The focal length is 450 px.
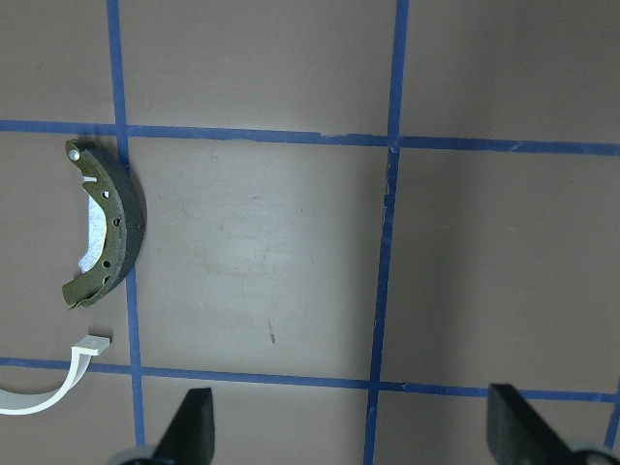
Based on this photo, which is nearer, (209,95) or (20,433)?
(209,95)

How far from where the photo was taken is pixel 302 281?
42.4cm

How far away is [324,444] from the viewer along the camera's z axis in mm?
467

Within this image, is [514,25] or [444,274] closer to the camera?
[514,25]

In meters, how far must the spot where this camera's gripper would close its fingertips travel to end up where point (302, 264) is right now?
0.26

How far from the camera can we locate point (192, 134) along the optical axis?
1.296ft

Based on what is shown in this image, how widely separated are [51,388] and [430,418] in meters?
0.39

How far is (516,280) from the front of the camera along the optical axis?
1.356 ft

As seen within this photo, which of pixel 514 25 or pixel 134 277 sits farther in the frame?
pixel 134 277

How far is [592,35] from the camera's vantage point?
1.178ft

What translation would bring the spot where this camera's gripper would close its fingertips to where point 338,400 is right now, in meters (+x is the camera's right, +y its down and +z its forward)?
(0.014, 0.110, 0.293)

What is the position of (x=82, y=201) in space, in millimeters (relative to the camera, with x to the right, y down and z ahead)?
(-213, -30, 416)

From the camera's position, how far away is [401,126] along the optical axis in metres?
0.38

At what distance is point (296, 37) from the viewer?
371 mm

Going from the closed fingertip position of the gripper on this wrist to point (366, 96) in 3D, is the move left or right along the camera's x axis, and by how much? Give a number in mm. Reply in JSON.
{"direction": "right", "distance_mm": 33}

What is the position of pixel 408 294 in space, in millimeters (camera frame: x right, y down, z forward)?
(90, 56, 422)

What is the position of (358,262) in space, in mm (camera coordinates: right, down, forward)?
(43, 26, 416)

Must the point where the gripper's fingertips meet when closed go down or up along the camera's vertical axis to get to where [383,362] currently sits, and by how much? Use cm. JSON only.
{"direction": "down", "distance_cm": 6.8}

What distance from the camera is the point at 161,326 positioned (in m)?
0.44

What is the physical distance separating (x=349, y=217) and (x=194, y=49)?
0.20 meters

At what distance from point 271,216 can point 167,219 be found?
9.7 cm

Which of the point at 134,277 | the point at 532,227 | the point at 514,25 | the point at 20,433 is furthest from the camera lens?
the point at 20,433

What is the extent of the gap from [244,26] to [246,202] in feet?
0.48

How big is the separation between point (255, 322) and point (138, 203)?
15.6cm

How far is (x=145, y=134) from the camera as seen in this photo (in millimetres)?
397

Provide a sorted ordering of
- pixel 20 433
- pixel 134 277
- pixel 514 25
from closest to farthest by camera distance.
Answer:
pixel 514 25 < pixel 134 277 < pixel 20 433

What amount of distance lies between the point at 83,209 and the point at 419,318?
33.1 cm
